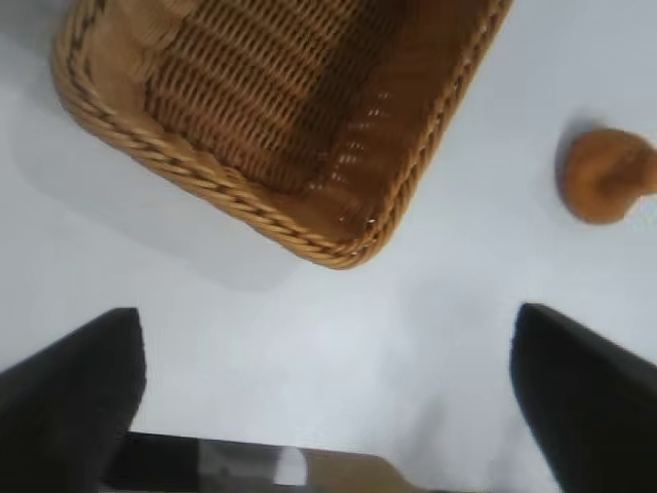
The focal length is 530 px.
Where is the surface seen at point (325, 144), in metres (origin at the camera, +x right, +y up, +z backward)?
(-0.006, 0.059, -0.357)

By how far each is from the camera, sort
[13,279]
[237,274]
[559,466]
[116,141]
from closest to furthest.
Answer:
[559,466] → [116,141] → [13,279] → [237,274]

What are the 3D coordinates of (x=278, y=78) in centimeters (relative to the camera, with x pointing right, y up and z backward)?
(-3.6, 9.9, -34.0)

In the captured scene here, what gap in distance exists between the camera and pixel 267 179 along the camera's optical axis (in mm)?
343

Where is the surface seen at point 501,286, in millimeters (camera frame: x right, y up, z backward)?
(144, -47, -458)

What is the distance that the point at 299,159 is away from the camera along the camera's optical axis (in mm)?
349

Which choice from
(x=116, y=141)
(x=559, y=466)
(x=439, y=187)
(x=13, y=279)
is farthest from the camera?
(x=439, y=187)

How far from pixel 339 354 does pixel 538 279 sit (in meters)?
0.201

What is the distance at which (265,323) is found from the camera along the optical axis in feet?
1.223

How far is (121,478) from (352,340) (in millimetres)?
179

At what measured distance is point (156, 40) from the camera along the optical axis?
0.990 ft

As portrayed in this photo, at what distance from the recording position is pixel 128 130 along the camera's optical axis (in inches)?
9.21

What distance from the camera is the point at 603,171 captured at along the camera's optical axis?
452 millimetres

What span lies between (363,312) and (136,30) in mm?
245

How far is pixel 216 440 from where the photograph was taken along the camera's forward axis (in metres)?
0.366

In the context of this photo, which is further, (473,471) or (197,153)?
(473,471)

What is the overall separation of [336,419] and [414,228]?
158 mm

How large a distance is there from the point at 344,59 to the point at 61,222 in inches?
8.15

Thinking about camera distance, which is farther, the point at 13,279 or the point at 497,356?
the point at 497,356

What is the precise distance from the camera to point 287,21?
0.341 m

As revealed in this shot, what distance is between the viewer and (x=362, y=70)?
36.6 centimetres

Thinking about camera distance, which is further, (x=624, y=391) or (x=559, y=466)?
(x=559, y=466)

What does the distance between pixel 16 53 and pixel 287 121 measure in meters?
0.158
